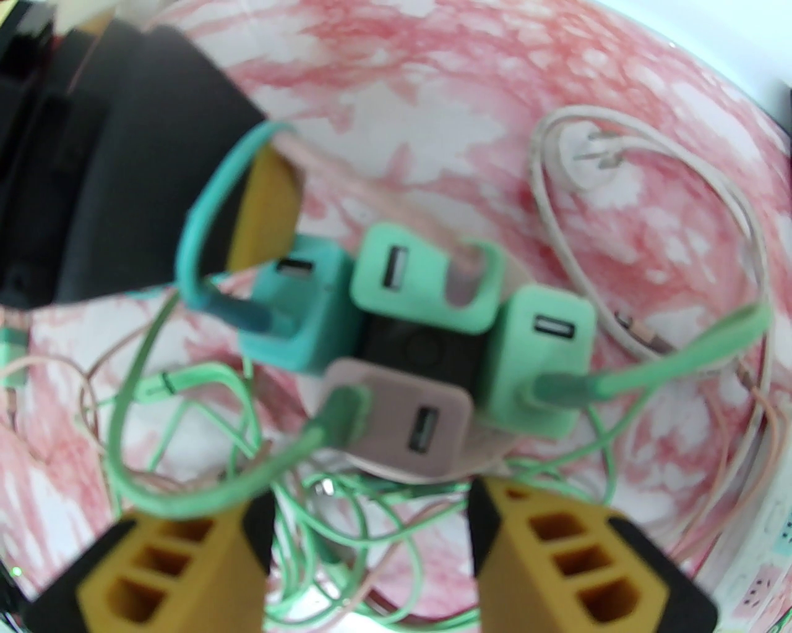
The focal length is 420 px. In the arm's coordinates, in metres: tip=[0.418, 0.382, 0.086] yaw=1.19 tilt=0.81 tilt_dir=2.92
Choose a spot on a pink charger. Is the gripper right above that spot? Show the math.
Pink charger: at (403, 421)
Where the gripper would land: (407, 472)
Offset right in the picture ≈ 0.006 m
Offset up in the picture ≈ 0.021 m
Picture right, in the arm's axes = (cos(yaw), sin(yaw)) = (cos(1.19), sin(1.19)) = (0.372, 0.928)
Picture up, in the arm's axes = (-sin(yaw), cos(yaw)) = (-0.928, 0.372)
Move = offset right · picture right + offset up · picture up = 0.006 · (0.372, 0.928) + 0.021 · (-0.928, 0.372) = (-0.017, 0.013) m
Goal = tip + move = (0.418, 0.382) + (-0.017, 0.013) = (0.401, 0.395) m
Length of the move = √((-0.017)² + 0.013²) = 0.021 m
Lined up (within 0.02 m)? 0.021 ≥ 0.02, so no
